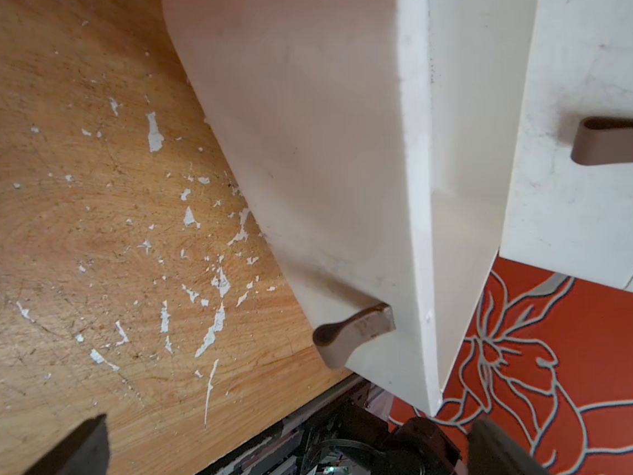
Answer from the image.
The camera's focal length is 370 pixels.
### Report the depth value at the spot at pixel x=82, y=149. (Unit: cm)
Approximately 16.0 cm

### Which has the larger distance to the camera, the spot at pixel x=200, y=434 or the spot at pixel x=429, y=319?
The spot at pixel x=200, y=434

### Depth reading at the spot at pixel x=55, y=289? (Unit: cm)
Approximately 16.5 cm

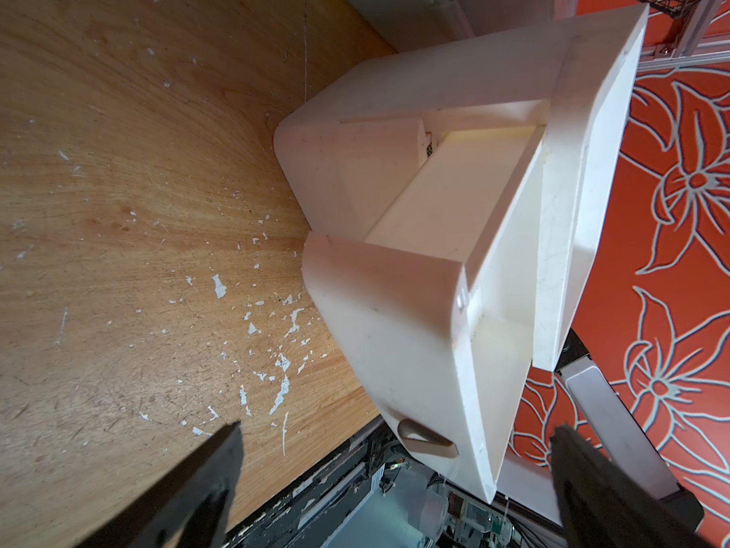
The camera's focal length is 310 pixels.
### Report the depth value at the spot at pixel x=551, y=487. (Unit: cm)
Approximately 49.4 cm

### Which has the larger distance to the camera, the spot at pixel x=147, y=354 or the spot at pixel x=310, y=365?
The spot at pixel x=310, y=365

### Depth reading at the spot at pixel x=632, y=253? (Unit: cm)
Approximately 62.0 cm

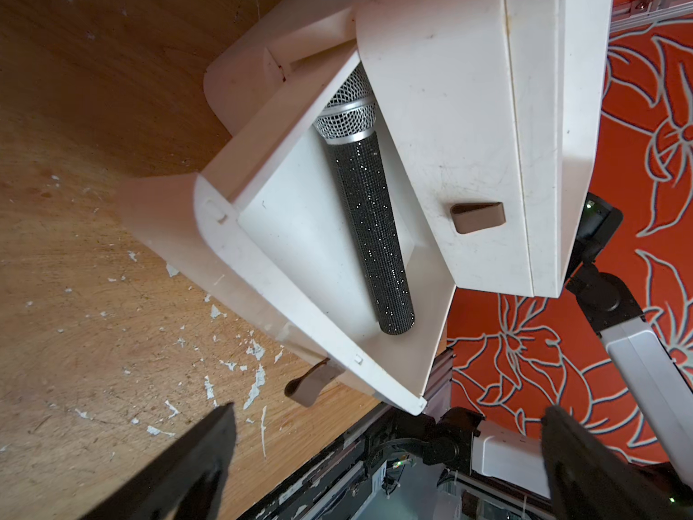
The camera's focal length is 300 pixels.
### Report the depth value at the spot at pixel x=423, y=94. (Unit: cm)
Approximately 16.4 cm

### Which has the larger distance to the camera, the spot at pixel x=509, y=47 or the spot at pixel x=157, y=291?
The spot at pixel x=157, y=291

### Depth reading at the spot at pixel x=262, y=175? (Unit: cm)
Approximately 13.0 cm

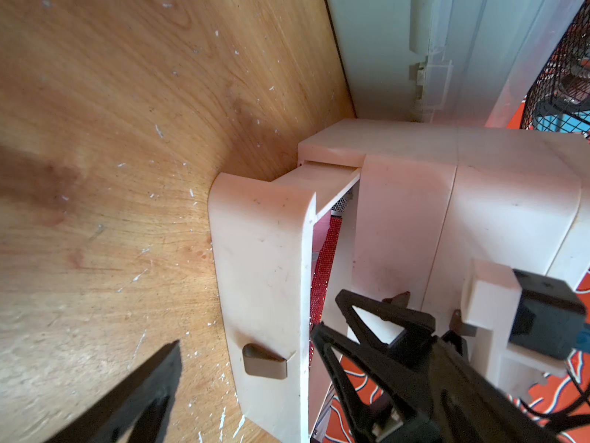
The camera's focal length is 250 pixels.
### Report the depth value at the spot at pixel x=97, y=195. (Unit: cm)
Approximately 11.6 cm

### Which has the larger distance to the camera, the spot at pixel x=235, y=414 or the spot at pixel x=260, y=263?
The spot at pixel x=235, y=414

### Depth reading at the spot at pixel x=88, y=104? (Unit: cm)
Approximately 10.6 cm

